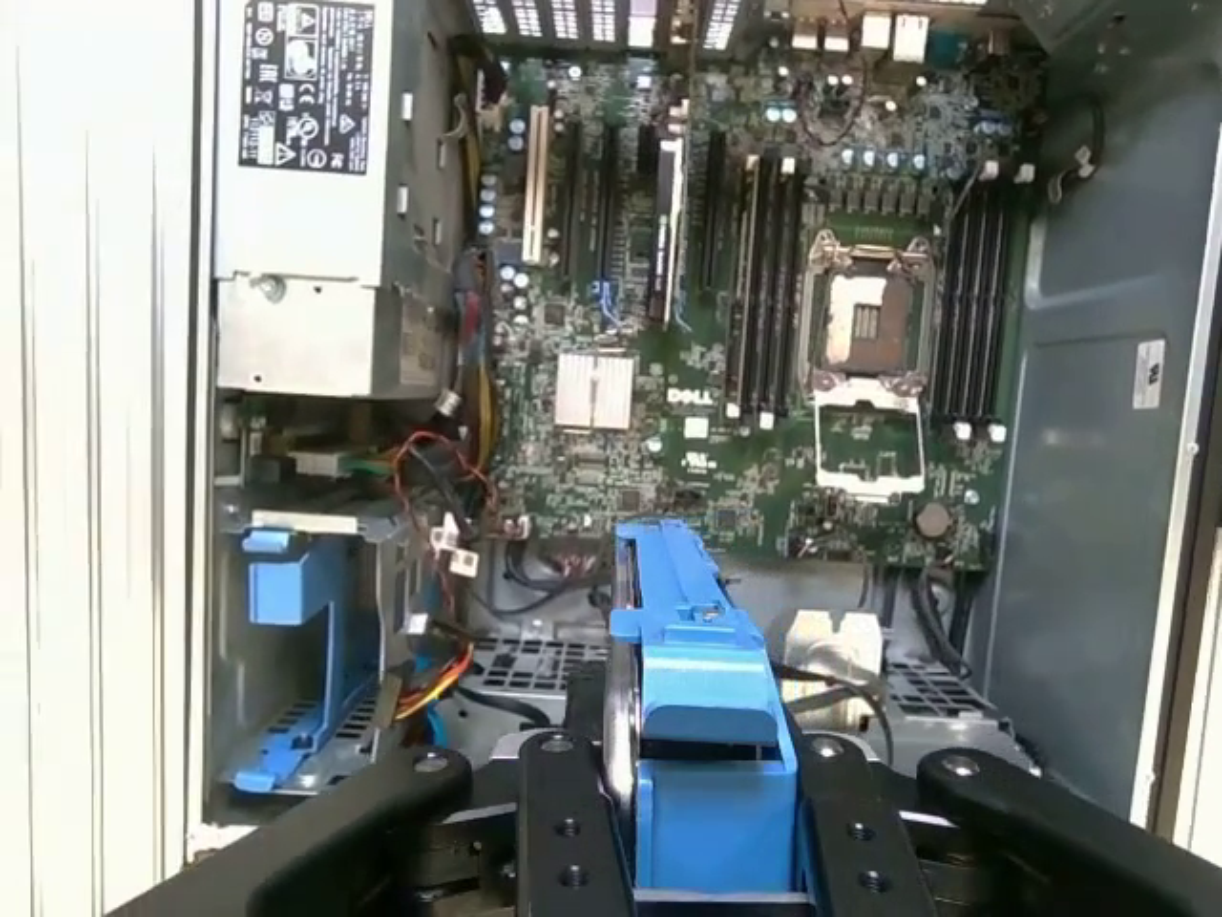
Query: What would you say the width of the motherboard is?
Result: The motherboard is roughly 30.6 centimeters across.
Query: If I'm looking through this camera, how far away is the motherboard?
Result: Looking through the camera, the motherboard is about 43.7 centimeters away.
